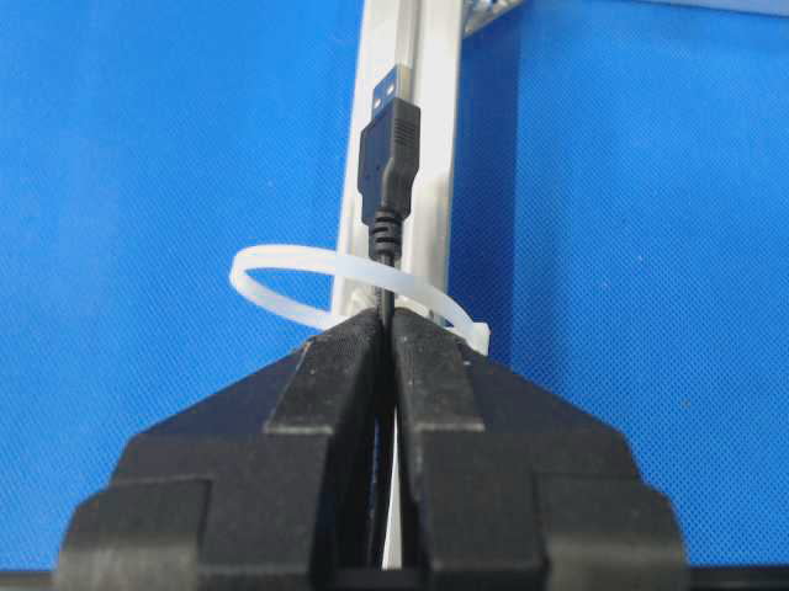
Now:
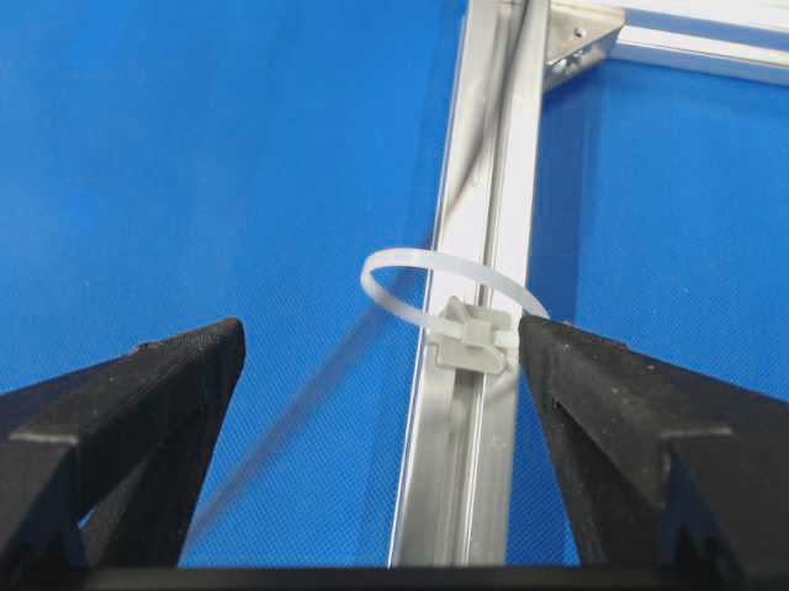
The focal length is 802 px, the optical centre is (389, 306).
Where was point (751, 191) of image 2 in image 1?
[709, 137]
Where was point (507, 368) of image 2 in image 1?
hidden
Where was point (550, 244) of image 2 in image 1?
[482, 213]
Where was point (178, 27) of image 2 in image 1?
out of view
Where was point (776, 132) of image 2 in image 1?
[735, 66]
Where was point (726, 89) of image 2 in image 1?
[678, 18]
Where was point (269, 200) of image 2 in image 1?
[151, 180]
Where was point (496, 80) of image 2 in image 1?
[407, 23]
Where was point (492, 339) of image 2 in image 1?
hidden
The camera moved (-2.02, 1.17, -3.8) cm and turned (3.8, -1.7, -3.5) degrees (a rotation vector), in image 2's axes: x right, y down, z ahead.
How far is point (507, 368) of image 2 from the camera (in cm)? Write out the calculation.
In image 1: hidden, so can't triangulate
Depth by eye ≈ 23.2 cm
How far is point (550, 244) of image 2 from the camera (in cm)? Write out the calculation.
In image 1: (482, 213)
Lens distortion: small
Without the rotation = (482, 213) rotated by (-3.8, 1.7, 3.5) degrees = (510, 273)
Disparity in x = 510 − 550 = -40 px
Pixels from centre = 510 − 389 = 121 px
Depth = (focal length × move right − pixels from centre × move ahead) ÷ disparity = (802 × (-2.02) − 121 × (-3.8)) ÷ (-40) = (-1620.04 − (-459.8)) ÷ (-40) = -1160.24 ÷ (-40) = 29.0 cm
